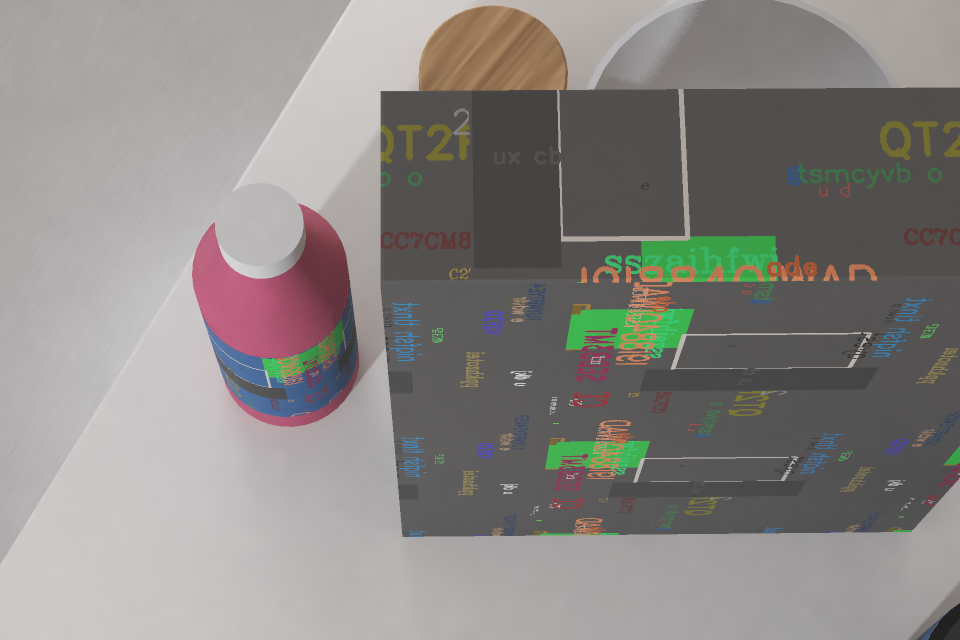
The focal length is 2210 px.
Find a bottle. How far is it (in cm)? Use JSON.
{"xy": [277, 306], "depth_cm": 77.2}
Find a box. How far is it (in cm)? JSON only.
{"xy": [671, 309], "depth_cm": 60.8}
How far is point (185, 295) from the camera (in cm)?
90.5
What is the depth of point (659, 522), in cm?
85.6
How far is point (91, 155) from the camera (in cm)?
184.9
